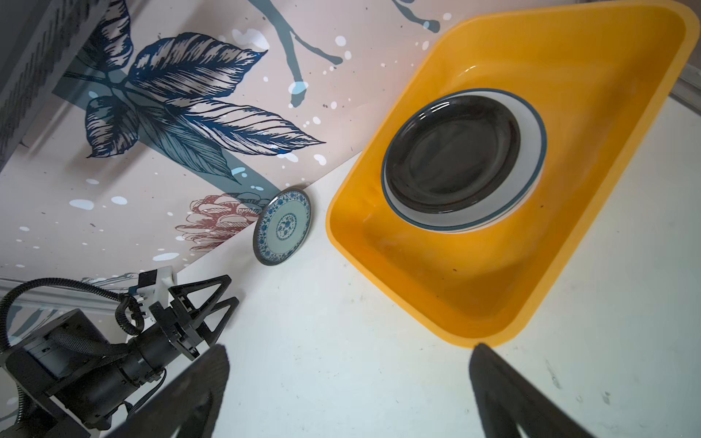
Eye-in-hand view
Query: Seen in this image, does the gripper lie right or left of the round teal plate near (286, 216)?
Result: Right.
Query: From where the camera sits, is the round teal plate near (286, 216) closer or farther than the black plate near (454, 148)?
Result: Farther.
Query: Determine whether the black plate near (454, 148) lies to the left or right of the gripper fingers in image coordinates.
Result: Right.
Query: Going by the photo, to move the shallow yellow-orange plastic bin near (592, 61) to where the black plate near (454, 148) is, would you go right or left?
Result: Left.
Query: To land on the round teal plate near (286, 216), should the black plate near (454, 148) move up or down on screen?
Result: Down.
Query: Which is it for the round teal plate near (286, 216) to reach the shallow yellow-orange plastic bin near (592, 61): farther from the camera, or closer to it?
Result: Closer.
